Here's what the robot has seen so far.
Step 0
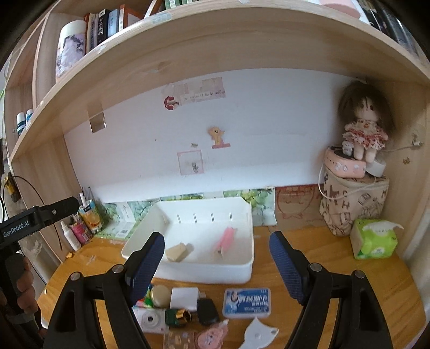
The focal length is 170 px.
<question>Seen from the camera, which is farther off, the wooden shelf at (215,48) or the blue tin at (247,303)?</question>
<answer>The wooden shelf</answer>
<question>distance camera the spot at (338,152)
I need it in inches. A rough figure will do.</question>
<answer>14 inches</answer>
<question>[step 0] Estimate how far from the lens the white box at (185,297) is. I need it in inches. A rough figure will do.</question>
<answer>11 inches</answer>
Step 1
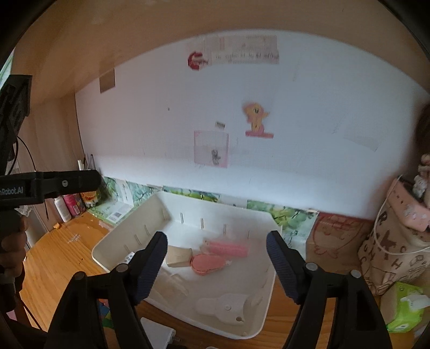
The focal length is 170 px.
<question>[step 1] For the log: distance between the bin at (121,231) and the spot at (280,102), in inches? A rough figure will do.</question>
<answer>15 inches</answer>
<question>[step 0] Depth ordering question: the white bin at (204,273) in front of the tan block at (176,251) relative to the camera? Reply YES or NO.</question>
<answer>YES</answer>
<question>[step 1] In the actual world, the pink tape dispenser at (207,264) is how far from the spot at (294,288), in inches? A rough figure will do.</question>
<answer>10 inches</answer>
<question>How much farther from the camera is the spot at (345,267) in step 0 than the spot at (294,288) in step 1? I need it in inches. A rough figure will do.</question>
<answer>8 inches</answer>
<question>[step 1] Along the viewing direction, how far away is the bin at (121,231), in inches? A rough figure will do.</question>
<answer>12 inches</answer>
